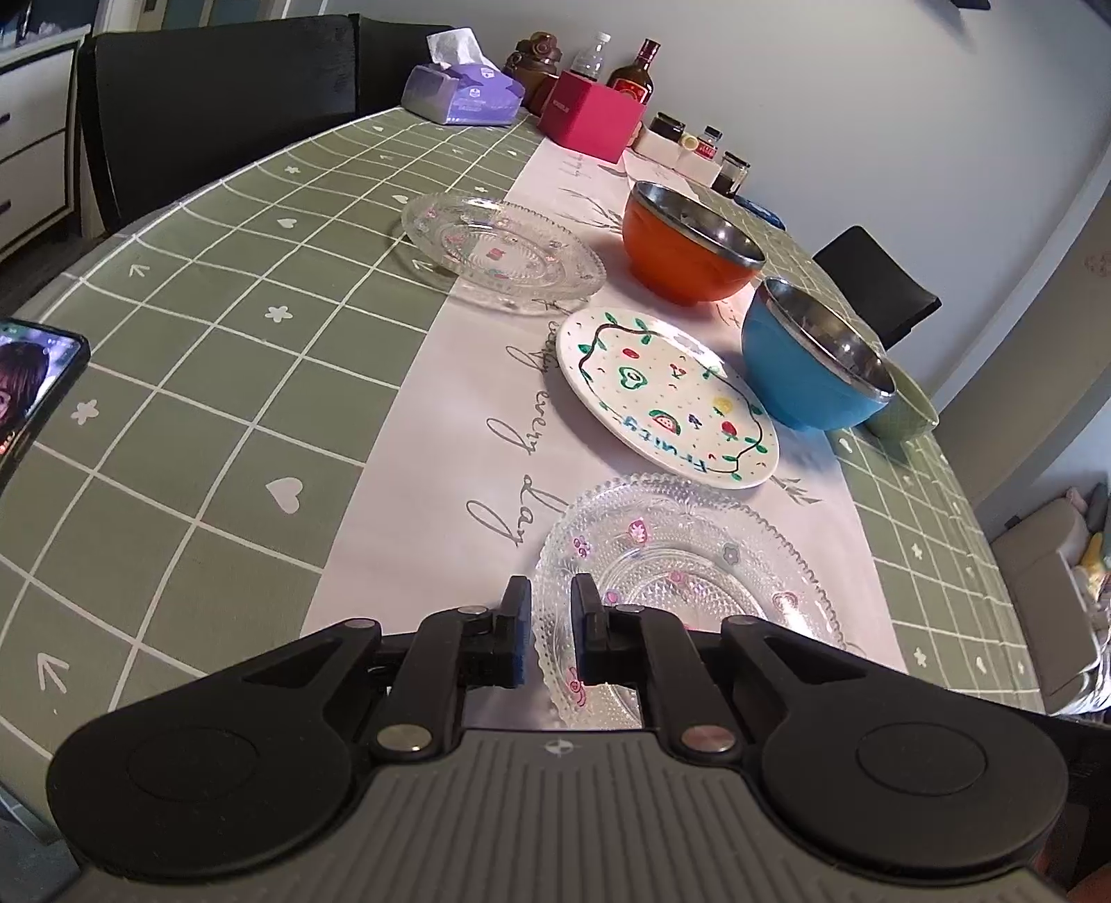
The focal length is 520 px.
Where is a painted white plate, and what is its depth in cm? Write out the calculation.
Pixel: (650, 380)
Opposite edges: (564, 324), (773, 470)
Apparent size = sqrt((773 - 564)^2 + (470 - 324)^2) = 255 px
True size: about 14.7 cm
Distance from the camera = focal length * true size / apparent size = 520 * 14.7 / 255 = 30.0 cm
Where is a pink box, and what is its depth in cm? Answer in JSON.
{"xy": [588, 117], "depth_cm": 68.2}
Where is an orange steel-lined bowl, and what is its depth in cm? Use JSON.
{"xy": [688, 252], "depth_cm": 36.1}
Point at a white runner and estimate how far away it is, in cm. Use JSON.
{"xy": [487, 443], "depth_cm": 22.4}
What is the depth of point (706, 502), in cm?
23.1
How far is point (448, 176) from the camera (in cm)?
43.0
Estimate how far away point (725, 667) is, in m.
0.089
